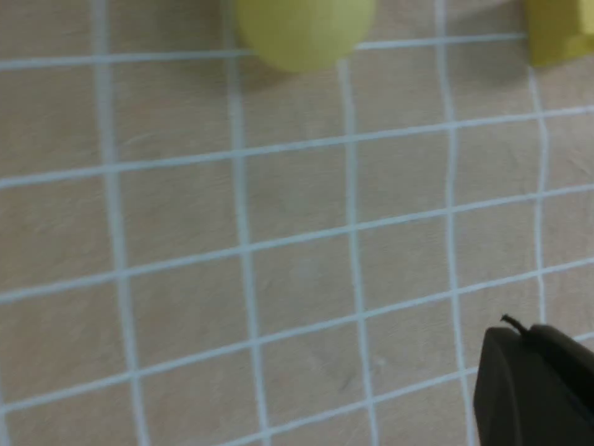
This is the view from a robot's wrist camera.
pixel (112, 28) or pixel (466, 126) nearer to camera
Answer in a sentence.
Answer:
Pixel (112, 28) is in front.
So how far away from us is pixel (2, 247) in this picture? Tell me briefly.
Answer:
205 millimeters.
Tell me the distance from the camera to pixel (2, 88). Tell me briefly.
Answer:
Depth: 202 millimeters.
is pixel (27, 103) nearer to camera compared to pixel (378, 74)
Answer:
Yep.
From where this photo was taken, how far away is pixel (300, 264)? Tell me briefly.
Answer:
Roughly 237 millimeters.
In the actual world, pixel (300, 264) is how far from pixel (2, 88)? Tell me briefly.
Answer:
~130 millimeters
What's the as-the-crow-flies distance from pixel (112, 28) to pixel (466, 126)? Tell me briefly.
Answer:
155 millimeters or so.
